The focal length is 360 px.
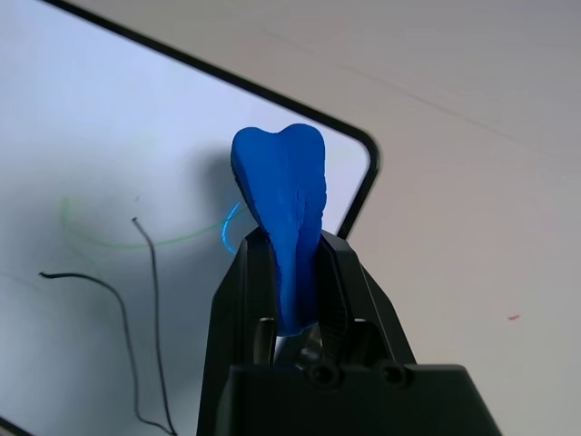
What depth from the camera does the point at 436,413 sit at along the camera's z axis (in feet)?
0.189

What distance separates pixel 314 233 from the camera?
117 millimetres

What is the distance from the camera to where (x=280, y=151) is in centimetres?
12.2

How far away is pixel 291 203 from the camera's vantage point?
0.116 meters

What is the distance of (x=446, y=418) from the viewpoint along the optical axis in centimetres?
5.8

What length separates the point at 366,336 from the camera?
0.086 metres

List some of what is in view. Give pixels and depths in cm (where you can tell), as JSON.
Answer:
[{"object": "faint green curve", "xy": [128, 244]}, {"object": "eraser", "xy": [280, 195], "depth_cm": 11.6}]

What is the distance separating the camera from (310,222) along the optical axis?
117 millimetres

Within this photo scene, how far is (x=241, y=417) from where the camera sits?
0.059m
